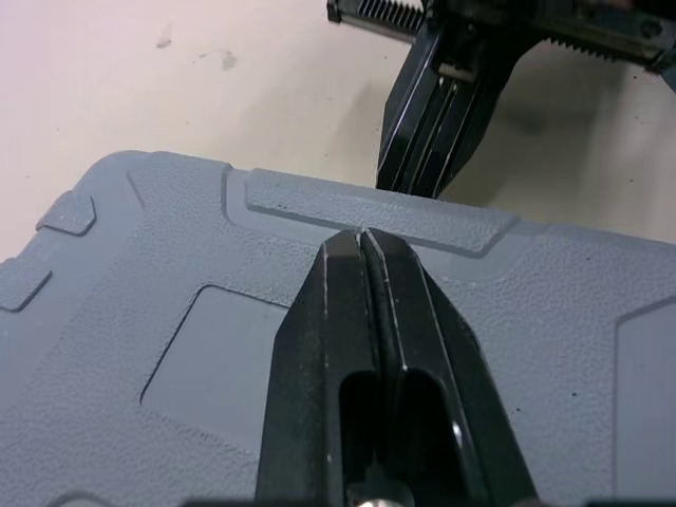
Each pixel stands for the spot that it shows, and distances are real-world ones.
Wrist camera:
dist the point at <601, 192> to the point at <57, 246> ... 17.5 centimeters
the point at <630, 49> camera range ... 11.9 centimeters
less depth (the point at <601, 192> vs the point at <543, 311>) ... the point at <543, 311>
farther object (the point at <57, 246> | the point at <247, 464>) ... the point at <57, 246>
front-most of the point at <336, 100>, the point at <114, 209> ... the point at <114, 209>
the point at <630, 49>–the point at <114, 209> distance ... 16.2 centimeters
